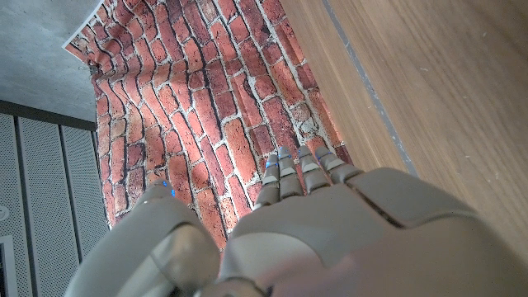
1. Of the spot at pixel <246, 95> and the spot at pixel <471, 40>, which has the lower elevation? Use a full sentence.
Of the spot at pixel <246, 95> and the spot at pixel <471, 40>, the spot at pixel <471, 40> is lower.
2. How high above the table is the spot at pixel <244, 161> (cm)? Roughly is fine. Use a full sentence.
The spot at pixel <244, 161> is 28 cm above the table.
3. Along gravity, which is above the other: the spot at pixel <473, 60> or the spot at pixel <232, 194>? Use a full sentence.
Of the spot at pixel <473, 60> and the spot at pixel <232, 194>, the spot at pixel <232, 194> is higher.
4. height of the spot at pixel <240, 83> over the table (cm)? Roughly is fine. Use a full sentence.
Relative to the table, the height of the spot at pixel <240, 83> is 22 cm.
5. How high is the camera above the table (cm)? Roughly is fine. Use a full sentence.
The camera is 14 cm above the table.
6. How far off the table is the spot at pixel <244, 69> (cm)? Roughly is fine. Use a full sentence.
Measured up from the table, the spot at pixel <244, 69> is at 19 cm.
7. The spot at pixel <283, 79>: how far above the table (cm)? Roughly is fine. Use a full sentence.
Measured up from the table, the spot at pixel <283, 79> is at 8 cm.
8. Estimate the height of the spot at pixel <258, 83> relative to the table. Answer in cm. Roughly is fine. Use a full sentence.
Relative to the table, the height of the spot at pixel <258, 83> is 16 cm.
